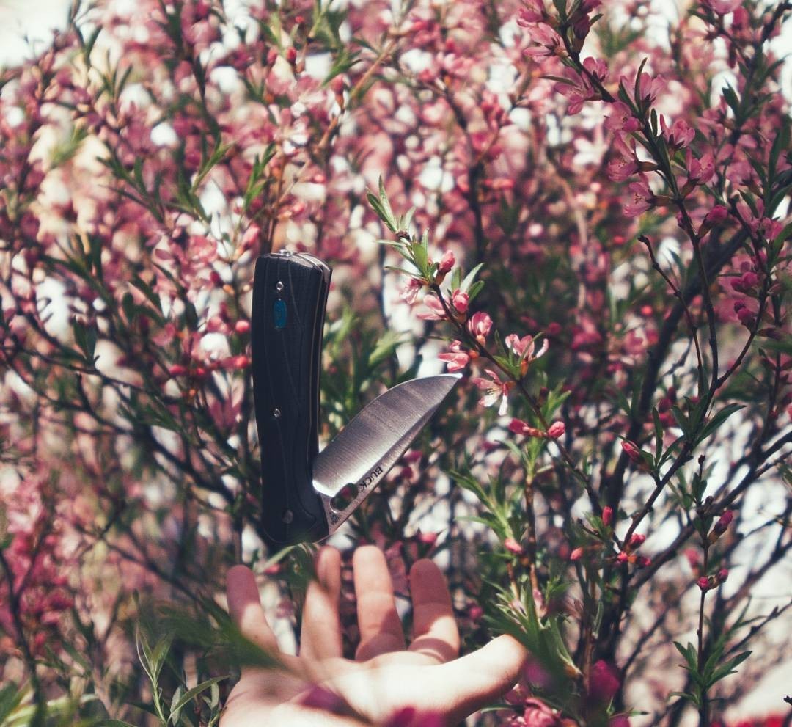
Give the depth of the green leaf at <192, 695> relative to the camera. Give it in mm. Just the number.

413

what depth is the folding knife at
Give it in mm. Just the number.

445

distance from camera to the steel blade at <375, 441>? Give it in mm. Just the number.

445

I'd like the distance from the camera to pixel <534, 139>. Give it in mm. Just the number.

632

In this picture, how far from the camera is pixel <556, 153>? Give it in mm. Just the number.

623

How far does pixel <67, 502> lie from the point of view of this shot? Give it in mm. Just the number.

621

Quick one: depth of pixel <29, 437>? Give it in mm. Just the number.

632

